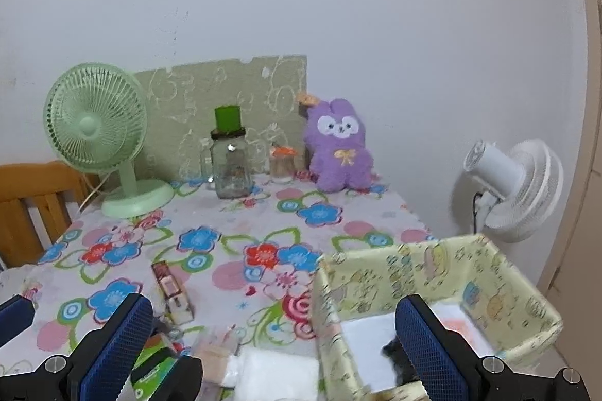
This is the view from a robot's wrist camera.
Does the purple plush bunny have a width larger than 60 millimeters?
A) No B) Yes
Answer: B) Yes
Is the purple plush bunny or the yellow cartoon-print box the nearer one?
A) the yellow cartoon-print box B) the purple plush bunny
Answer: A) the yellow cartoon-print box
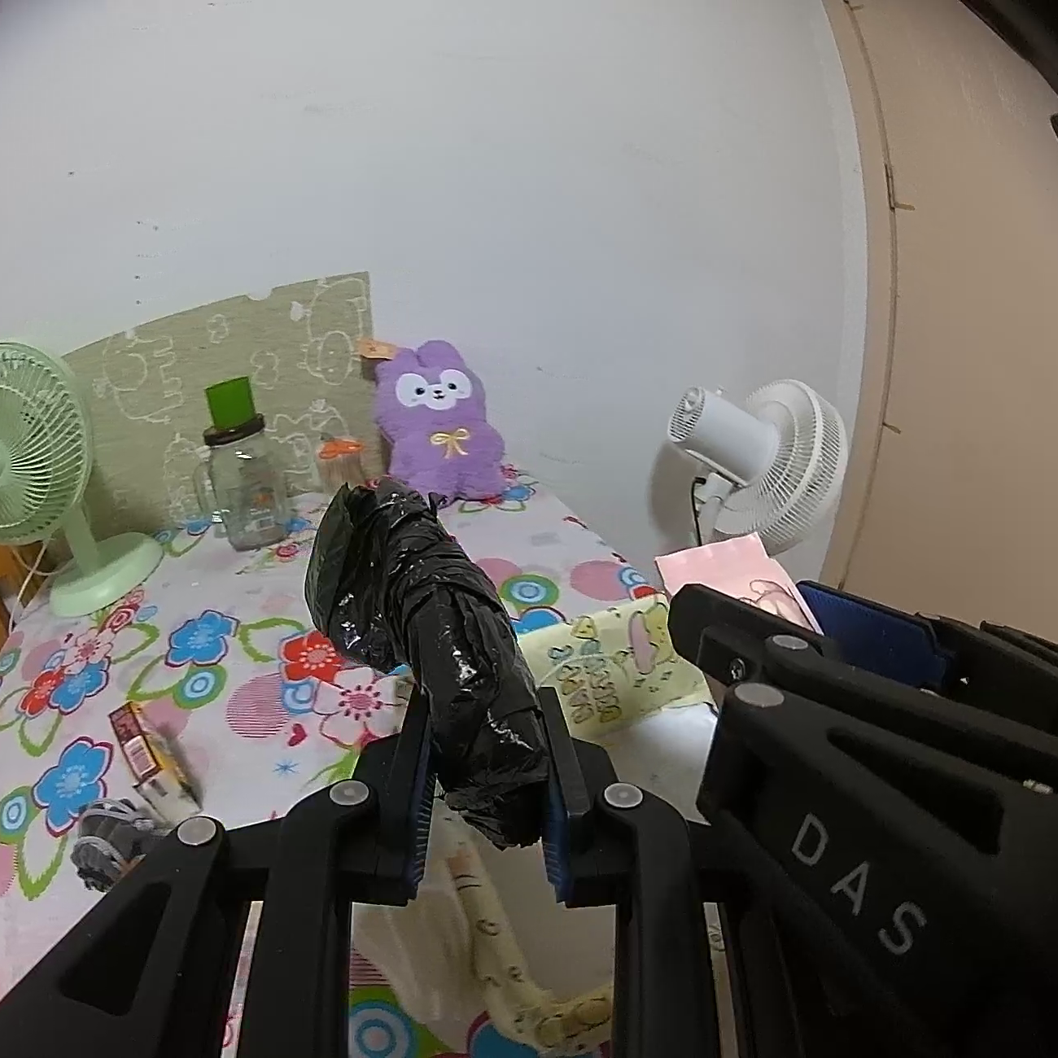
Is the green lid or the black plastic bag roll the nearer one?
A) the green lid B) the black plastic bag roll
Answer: B) the black plastic bag roll
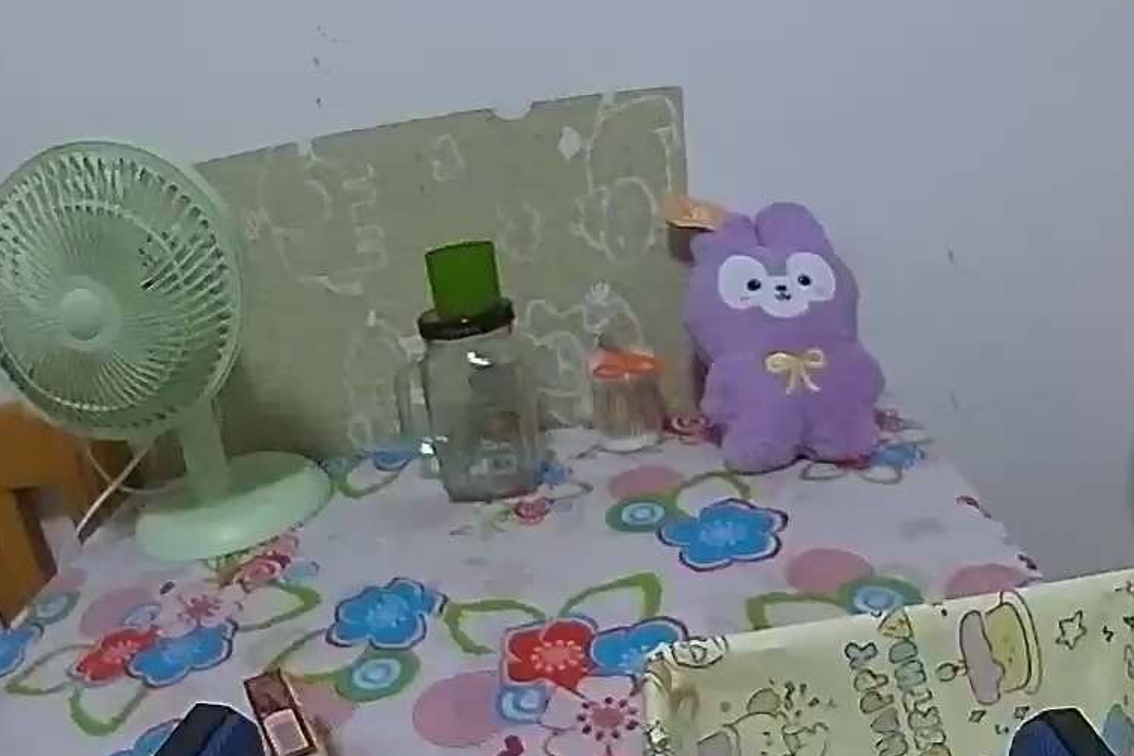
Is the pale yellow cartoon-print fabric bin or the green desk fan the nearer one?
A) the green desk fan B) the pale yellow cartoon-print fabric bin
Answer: B) the pale yellow cartoon-print fabric bin
